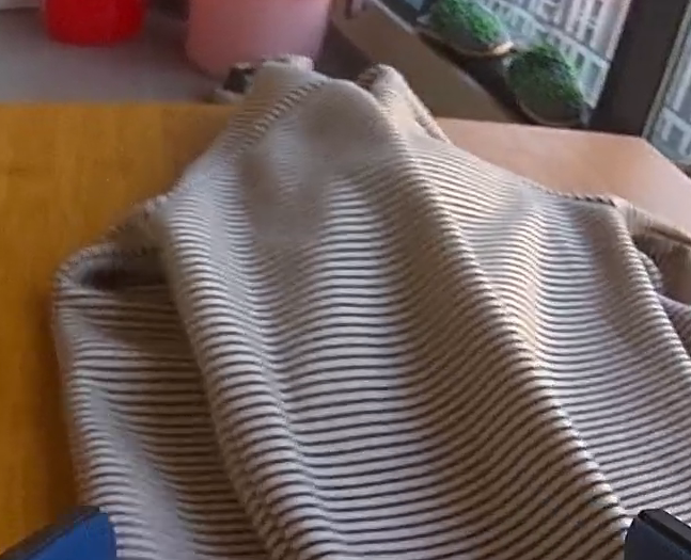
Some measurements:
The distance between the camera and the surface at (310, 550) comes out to 0.194 metres.
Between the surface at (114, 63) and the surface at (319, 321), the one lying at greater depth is the surface at (114, 63).
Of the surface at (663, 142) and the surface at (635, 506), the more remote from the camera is the surface at (663, 142).
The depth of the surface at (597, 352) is 0.298 metres.
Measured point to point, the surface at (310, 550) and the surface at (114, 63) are 1.830 metres apart.
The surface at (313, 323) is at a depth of 0.255 metres.
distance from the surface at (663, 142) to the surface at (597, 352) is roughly 1.063 metres
